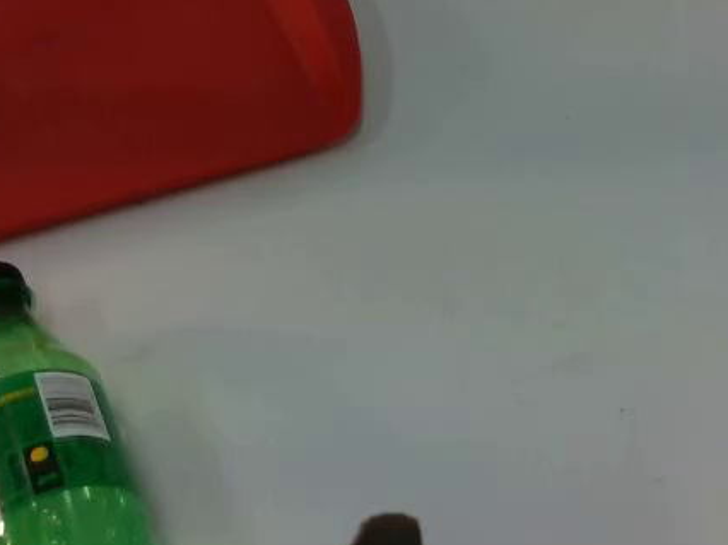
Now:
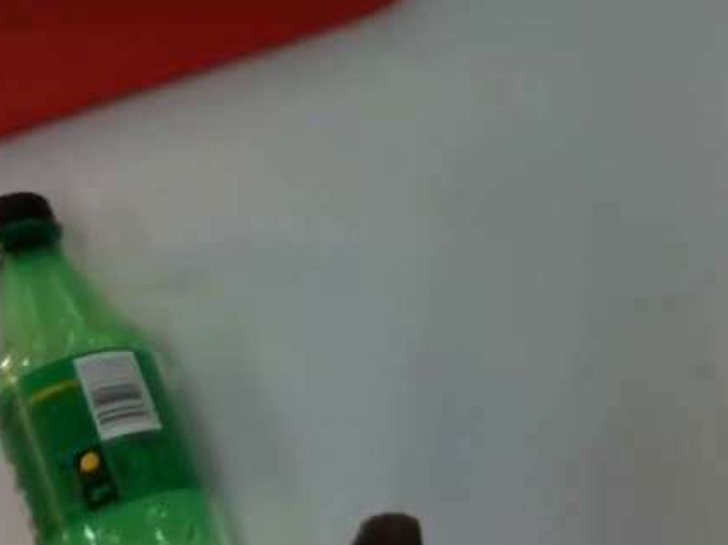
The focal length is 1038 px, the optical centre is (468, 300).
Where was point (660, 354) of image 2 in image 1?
[588, 397]
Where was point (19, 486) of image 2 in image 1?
out of view
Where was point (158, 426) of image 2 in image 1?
[106, 437]
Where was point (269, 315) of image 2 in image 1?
[220, 378]
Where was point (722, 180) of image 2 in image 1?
[633, 262]
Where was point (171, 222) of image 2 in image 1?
[133, 307]
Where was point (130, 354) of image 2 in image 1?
[86, 379]
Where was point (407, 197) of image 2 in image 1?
[353, 282]
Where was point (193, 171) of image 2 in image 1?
[157, 268]
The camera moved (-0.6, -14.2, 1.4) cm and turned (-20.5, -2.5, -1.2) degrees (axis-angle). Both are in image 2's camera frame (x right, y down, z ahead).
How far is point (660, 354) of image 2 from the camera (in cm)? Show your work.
Same point in image 1: (588, 397)
Lens distortion: small
Corrected for the turn = (588, 397) rotated by (20.5, 2.5, 1.2) degrees = (641, 21)
Parallax in y = 21 - 354 = -333 px
Pixels from centre = 21 - 300 = -279 px
Depth = (focal length × move down - pixels from centre × move ahead) / parallax = (1038 × (-14.2) - (-279) × 1.4) / (-333) = (-14739.6 - (-390.6)) / (-333) = -14349 / (-333) = 43.1 cm
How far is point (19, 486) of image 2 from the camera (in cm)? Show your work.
Same point in image 1: out of view, so can't triangulate
Depth by eye ≈ 38.2 cm
